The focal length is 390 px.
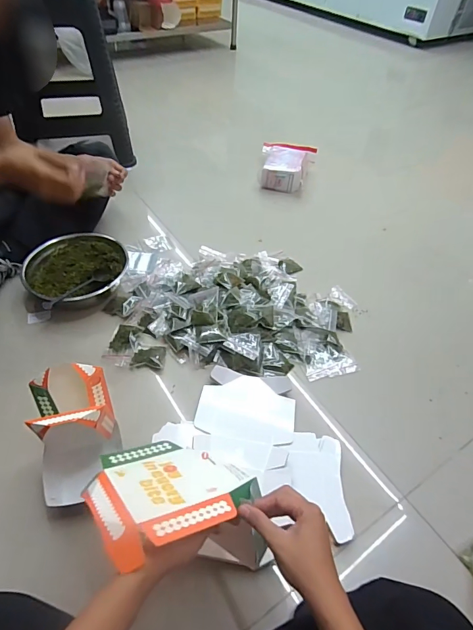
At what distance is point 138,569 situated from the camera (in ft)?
1.179

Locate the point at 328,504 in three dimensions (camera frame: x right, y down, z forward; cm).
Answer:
(14.6, 30.0, 60.9)

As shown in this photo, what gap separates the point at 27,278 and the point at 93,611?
0.718 m

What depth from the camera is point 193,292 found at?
2.856ft

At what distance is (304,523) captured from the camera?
403 mm

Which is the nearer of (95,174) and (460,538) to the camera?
(460,538)

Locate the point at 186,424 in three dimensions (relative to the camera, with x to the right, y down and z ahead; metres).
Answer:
(-0.090, 0.197, 0.692)

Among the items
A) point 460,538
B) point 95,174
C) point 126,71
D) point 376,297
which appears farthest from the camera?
point 126,71

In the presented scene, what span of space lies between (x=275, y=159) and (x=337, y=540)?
1.107 meters

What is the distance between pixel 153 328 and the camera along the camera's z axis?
84.0 cm

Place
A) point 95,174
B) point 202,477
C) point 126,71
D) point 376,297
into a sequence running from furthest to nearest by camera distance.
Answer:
1. point 126,71
2. point 376,297
3. point 95,174
4. point 202,477

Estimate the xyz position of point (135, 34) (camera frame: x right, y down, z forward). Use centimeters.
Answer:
(-56.5, -156.4, 216.4)

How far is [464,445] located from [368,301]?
0.364 meters

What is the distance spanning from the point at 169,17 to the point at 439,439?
8.122ft

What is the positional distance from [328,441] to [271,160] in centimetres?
94.2

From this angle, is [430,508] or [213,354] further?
[213,354]

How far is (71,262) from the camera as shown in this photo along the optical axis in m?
0.908

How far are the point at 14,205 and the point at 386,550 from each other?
1.058 m

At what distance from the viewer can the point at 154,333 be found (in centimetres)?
83.8

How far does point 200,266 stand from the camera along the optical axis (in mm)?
944

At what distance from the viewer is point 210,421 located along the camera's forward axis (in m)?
0.700

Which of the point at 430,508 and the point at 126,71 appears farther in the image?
the point at 126,71

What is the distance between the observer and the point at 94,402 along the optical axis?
0.608 meters
